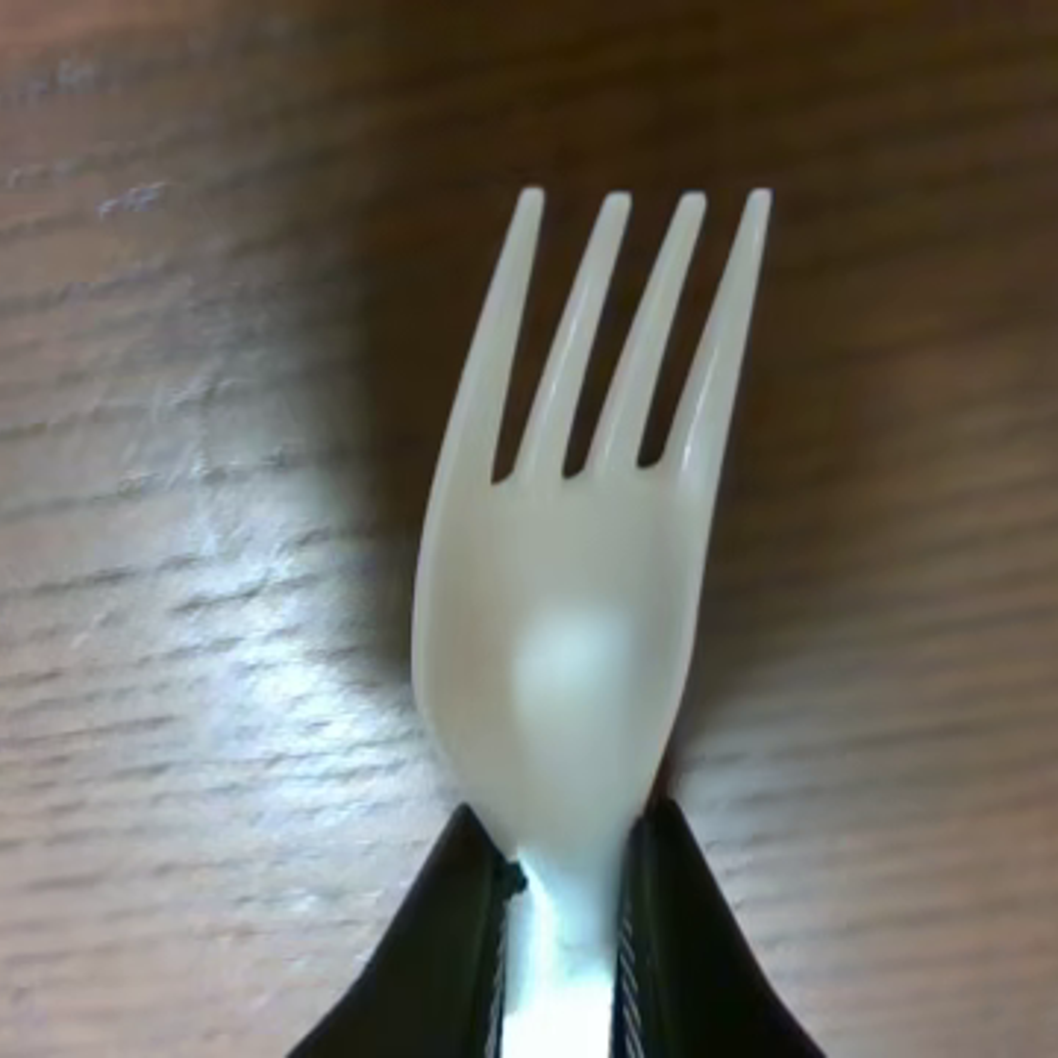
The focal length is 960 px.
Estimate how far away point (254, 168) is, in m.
0.073
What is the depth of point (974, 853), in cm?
9.9
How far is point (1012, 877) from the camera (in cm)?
10.1
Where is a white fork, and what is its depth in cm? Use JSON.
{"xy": [559, 556], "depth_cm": 8.4}
